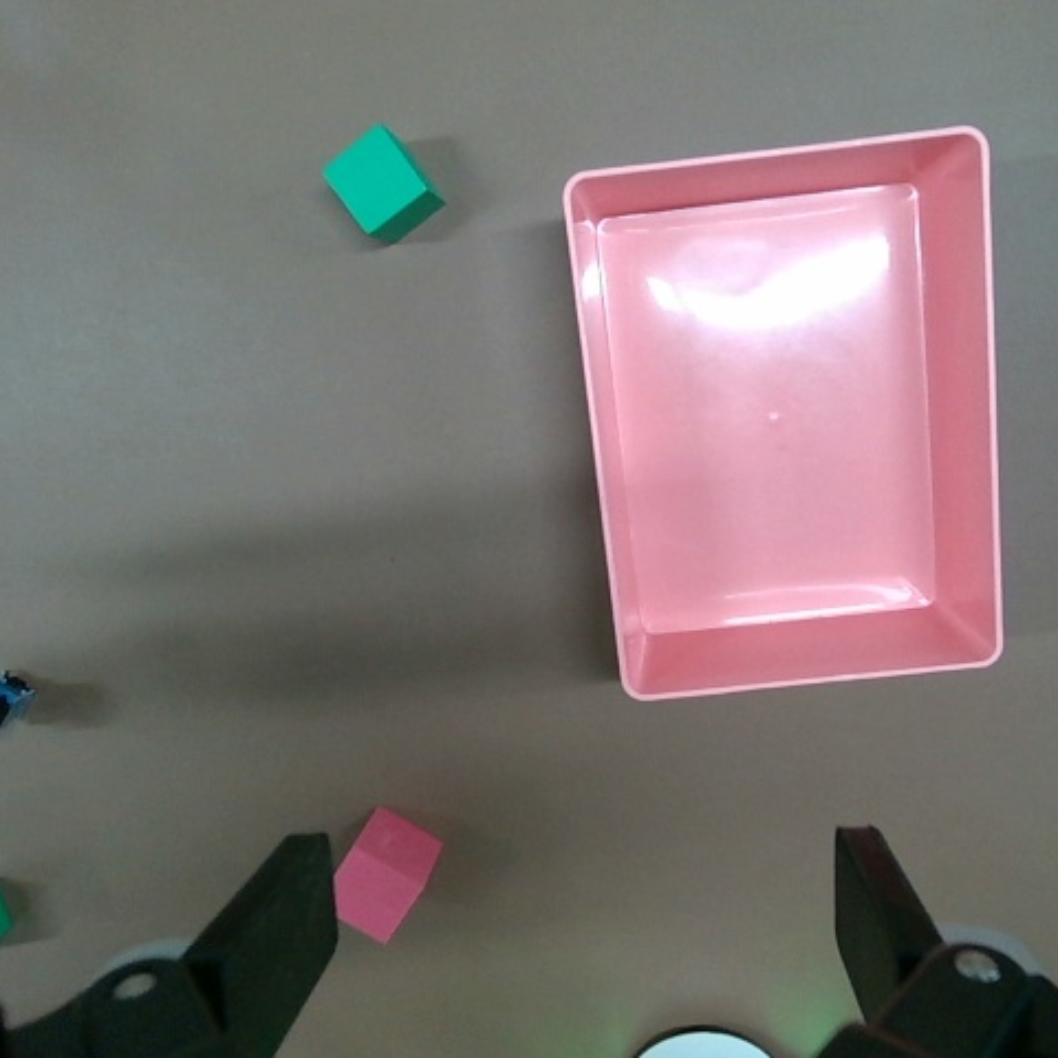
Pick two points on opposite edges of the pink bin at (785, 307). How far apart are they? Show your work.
True span ≈ 32.3 cm
Opposite edges: (773, 152), (835, 679)
Apparent span = √((835 - 773)² + (679 - 152)²) = 531 px
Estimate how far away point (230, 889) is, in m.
0.694
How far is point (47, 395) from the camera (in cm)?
61.0
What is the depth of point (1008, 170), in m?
0.566
